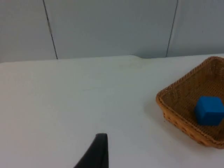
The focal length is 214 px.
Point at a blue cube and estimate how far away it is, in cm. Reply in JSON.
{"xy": [209, 109], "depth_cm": 50.4}
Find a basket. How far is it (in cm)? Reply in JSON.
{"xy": [175, 105], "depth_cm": 58.9}
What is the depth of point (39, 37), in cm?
69.8
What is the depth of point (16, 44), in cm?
70.6
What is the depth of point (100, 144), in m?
0.10
